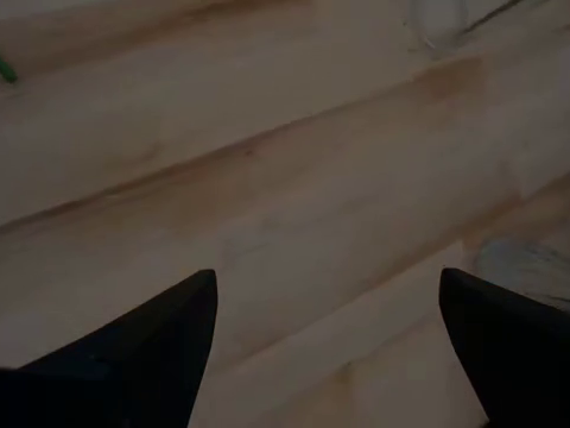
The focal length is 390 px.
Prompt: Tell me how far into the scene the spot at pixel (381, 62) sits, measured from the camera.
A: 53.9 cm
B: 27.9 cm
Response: B

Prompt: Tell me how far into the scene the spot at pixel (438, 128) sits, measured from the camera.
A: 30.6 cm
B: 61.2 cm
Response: A

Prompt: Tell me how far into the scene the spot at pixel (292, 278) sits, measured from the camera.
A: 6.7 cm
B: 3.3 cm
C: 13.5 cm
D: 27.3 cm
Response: D

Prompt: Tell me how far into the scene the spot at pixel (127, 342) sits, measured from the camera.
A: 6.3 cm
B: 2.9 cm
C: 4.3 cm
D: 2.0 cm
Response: A

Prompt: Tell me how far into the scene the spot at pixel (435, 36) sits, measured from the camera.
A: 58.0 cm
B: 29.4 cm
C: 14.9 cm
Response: B

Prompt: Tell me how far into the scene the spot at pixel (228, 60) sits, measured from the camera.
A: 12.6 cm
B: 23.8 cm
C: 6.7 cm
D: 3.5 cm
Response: B

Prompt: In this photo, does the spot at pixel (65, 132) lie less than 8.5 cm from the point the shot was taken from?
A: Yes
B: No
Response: B

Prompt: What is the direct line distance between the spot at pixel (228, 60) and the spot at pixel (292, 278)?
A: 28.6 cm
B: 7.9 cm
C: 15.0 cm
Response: C

